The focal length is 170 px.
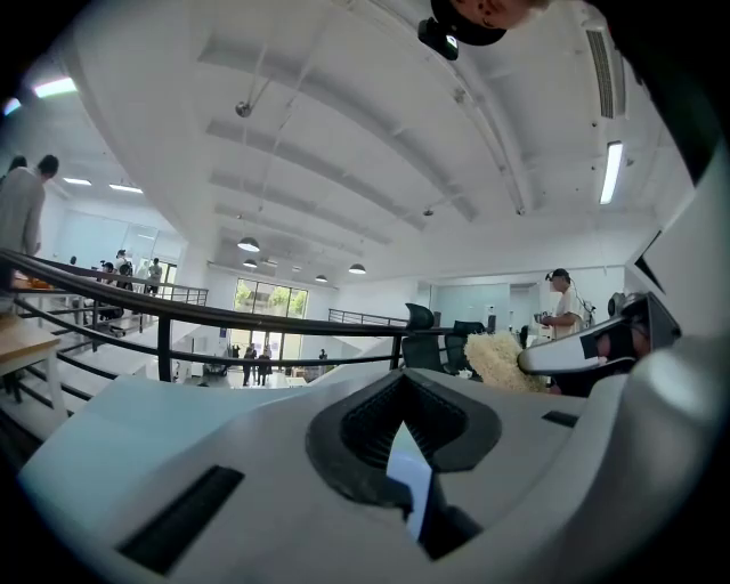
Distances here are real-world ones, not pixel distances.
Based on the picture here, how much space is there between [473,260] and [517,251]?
991mm

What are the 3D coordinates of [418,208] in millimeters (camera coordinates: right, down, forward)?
(1445, -1950, 4010)

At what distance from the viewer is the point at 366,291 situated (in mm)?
6331

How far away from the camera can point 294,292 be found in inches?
257.87

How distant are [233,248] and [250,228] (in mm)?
1223

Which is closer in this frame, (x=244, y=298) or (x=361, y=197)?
(x=361, y=197)

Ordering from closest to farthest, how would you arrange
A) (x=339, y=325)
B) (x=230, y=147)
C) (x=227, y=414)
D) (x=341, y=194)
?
(x=227, y=414) < (x=339, y=325) < (x=230, y=147) < (x=341, y=194)

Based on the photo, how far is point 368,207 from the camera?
166.28 inches

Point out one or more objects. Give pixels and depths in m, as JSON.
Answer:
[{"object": "sponge", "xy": [500, 361], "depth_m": 0.122}]

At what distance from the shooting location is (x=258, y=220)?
183.72 inches

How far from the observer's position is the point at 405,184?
10.773ft

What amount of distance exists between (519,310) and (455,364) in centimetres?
416.0

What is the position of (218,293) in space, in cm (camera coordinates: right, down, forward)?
(-536.7, 33.5, 535.8)

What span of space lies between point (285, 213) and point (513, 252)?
5.803 metres

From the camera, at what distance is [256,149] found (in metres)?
2.438

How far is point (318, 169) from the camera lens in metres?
2.978

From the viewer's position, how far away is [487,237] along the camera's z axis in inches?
134.14

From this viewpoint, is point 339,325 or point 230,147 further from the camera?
point 230,147
